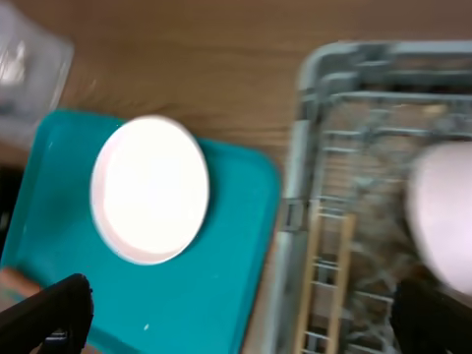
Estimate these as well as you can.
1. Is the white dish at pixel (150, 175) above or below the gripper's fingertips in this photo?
above
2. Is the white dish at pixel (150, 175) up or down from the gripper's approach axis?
down
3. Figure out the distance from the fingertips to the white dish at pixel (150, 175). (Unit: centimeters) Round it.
36
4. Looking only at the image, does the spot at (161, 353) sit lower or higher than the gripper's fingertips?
lower
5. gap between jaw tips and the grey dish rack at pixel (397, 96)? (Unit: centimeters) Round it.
29
